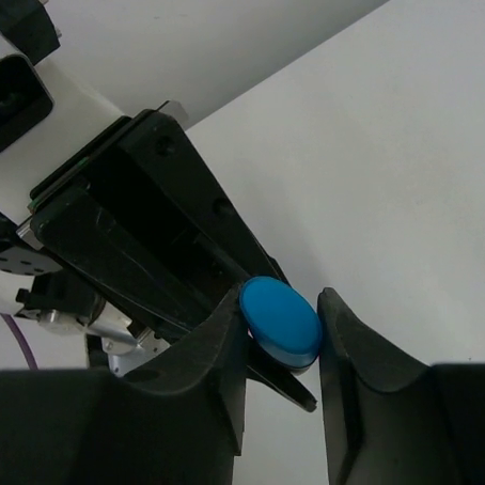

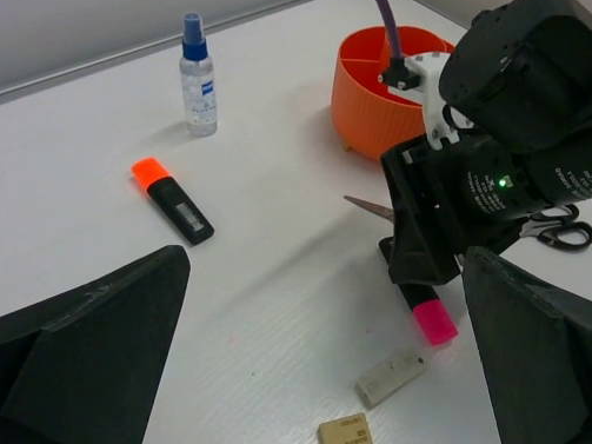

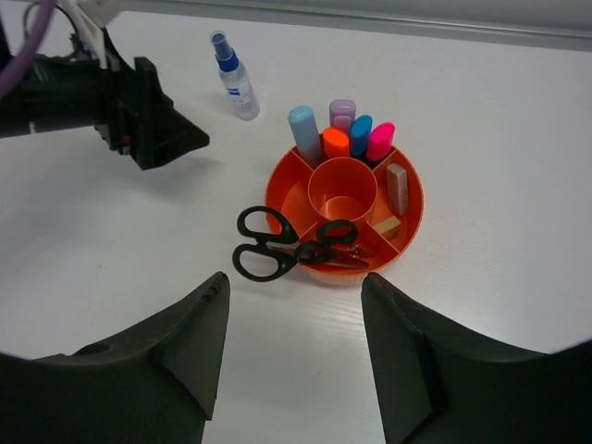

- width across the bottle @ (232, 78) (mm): 30
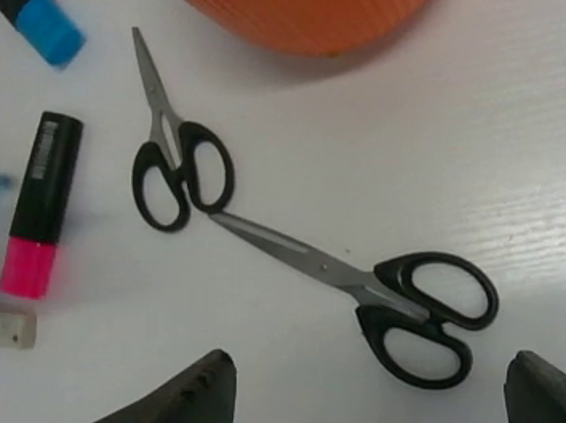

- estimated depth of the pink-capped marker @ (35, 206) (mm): 343
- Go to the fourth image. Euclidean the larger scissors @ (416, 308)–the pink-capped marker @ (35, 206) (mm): 217
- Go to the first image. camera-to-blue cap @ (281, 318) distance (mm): 118
